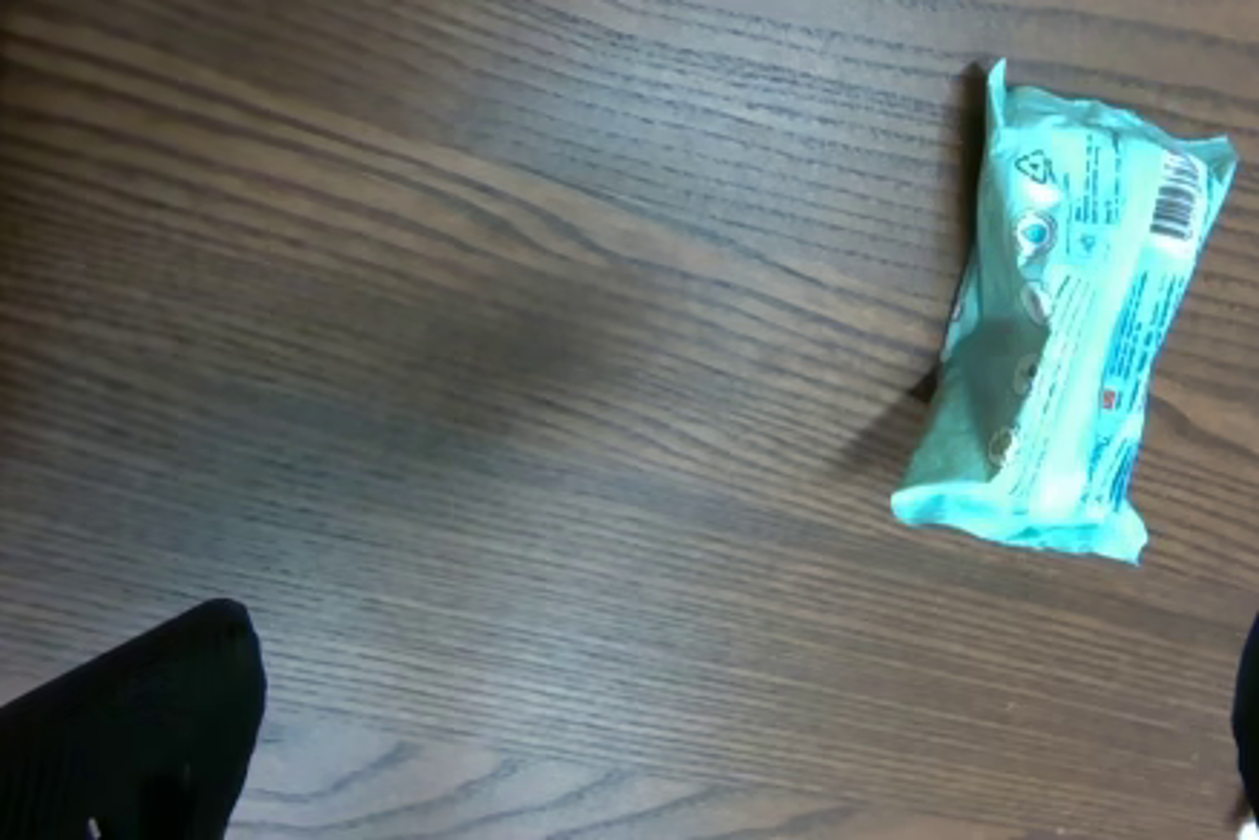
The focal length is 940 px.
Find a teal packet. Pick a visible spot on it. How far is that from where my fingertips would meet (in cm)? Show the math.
Where the fingertips would meet: at (725, 656), depth ≈ 9.5 cm
Teal packet: at (1105, 191), depth ≈ 24.0 cm
Ahead = object depth - fingertip depth = 24.0 - 9.5 = 14.5 cm
Right of the fingertips ≈ 9.7 cm
Down from the fingertips ≈ -6.8 cm
Distance = sqrt(ahead^2 + right^2 + down^2) = sqrt(14.5^2 + 9.7^2 + (-6.8)^2) = 18.7 cm
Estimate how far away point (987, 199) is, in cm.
25.0
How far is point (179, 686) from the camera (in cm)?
8.0
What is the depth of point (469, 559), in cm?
25.3
